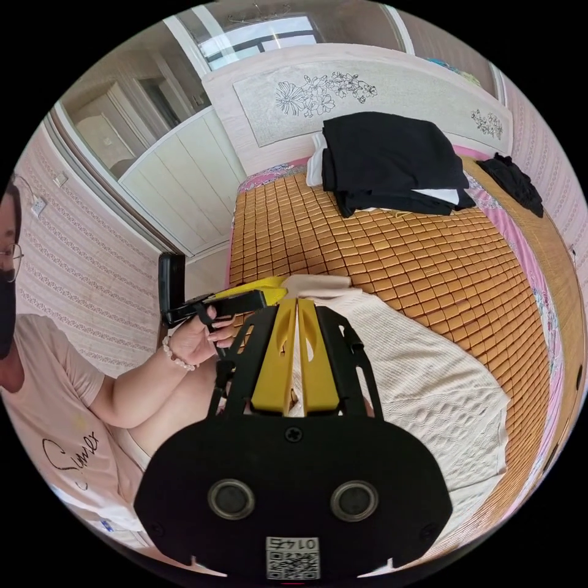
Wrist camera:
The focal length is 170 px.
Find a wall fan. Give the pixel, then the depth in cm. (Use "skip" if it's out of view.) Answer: skip
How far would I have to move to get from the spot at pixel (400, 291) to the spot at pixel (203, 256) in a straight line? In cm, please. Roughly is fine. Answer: 145
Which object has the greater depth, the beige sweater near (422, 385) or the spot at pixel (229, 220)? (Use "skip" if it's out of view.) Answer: spot at pixel (229, 220)
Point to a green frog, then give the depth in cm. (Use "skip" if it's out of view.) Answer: skip
